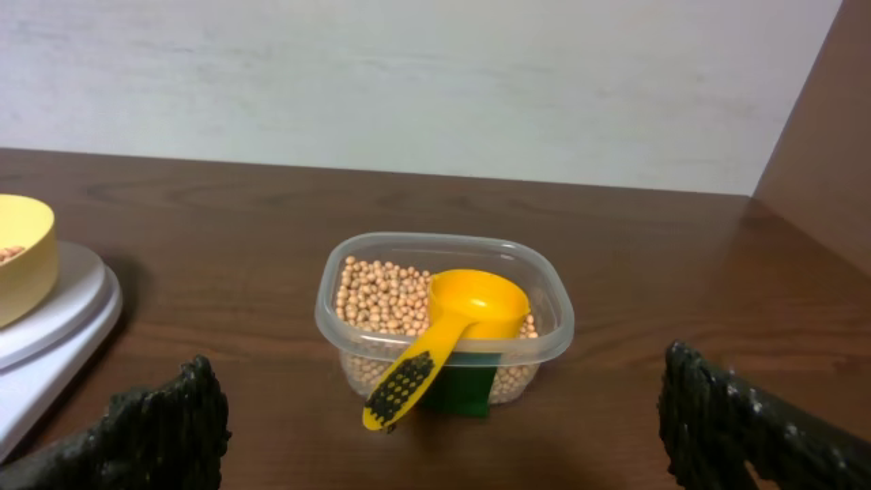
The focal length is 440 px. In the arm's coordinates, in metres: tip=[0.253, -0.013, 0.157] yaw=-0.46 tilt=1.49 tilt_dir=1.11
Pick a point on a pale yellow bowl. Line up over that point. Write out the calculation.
Pale yellow bowl: at (29, 272)
Going straight down, the gripper lands: below the image
Gap right in the image ≈ -0.234 m
Gap up in the image ≈ 0.150 m
Image right, in the arm's axes = (cos(yaw), sin(yaw)) = (cos(-0.46), sin(-0.46)) = (0.896, -0.444)
Image up, in the arm's axes = (-sin(yaw), cos(yaw)) = (0.444, 0.896)
Move = gap right × image right + gap up × image up = -0.234 × (0.896, -0.444) + 0.150 × (0.444, 0.896) = (-0.143, 0.238) m
Target = tip + move = (0.253, -0.013) + (-0.143, 0.238) = (0.110, 0.225) m
Length of the move = √((-0.143)² + 0.238²) = 0.278 m
Lined up to begin with (within 0.02 m)? 0.278 ≥ 0.02, so no
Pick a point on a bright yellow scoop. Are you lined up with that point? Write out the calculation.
Bright yellow scoop: at (479, 304)
Going straight down, the gripper lands: below the image
Gap right in the image ≈ 0.039 m
Gap up in the image ≈ 0.173 m
Image right, in the arm's axes = (cos(yaw), sin(yaw)) = (cos(-0.46), sin(-0.46)) = (0.896, -0.444)
Image up, in the arm's axes = (-sin(yaw), cos(yaw)) = (0.444, 0.896)
Move = gap right × image right + gap up × image up = 0.039 × (0.896, -0.444) + 0.173 × (0.444, 0.896) = (0.112, 0.138) m
Target = tip + move = (0.253, -0.013) + (0.112, 0.138) = (0.365, 0.125) m
Length of the move = √(0.112² + 0.138²) = 0.178 m
Lined up (within 0.02 m)? 0.178 ≥ 0.02, so no
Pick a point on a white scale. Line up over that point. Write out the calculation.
White scale: at (52, 339)
Going straight down, the gripper lands: below the image
Gap right in the image ≈ -0.224 m
Gap up in the image ≈ 0.138 m
Image right, in the arm's axes = (cos(yaw), sin(yaw)) = (cos(-0.46), sin(-0.46)) = (0.896, -0.444)
Image up, in the arm's axes = (-sin(yaw), cos(yaw)) = (0.444, 0.896)
Move = gap right × image right + gap up × image up = -0.224 × (0.896, -0.444) + 0.138 × (0.444, 0.896) = (-0.139, 0.223) m
Target = tip + move = (0.253, -0.013) + (-0.139, 0.223) = (0.114, 0.210) m
Length of the move = √((-0.139)² + 0.223²) = 0.263 m
Lined up to begin with (within 0.02 m)? 0.263 ≥ 0.02, so no
